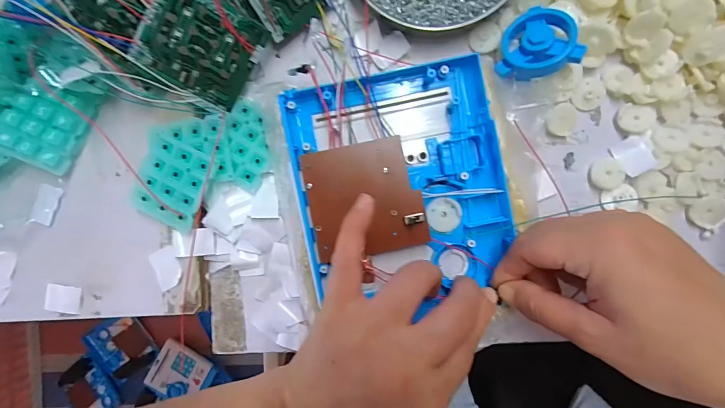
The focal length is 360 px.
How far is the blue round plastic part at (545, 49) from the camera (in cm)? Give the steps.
Opposite edges: (500, 47), (587, 48)
Actual size ≈ 6.2 cm
Size in pixels = √((587 − 500)² + (48 − 47)²) = 87 px
Distance from the camera = focal length × actual size / size in pixels = 360 × 6.2 / 87 = 25.7 cm
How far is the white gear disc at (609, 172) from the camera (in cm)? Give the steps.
Opposite edges: (588, 173), (625, 173)
Actual size ≈ 2.7 cm
Size in pixels = 625 − 588 = 37 px
Distance from the camera = focal length × actual size / size in pixels = 360 × 2.7 / 37 = 26.3 cm
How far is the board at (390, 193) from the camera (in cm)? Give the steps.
Opposite edges: (310, 217), (421, 194)
Actual size ≈ 7.6 cm
Size in pixels = √((421 − 310)² + (217 − 194)²) = 113 px
Distance from the camera = focal length × actual size / size in pixels = 360 × 7.6 / 113 = 24.2 cm
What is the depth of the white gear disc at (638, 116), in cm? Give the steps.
Opposite edges: (615, 118), (656, 118)
Actual size ≈ 3.1 cm
Size in pixels = 656 − 615 = 41 px
Distance from the camera = focal length × actual size / size in pixels = 360 × 3.1 / 41 = 27.2 cm
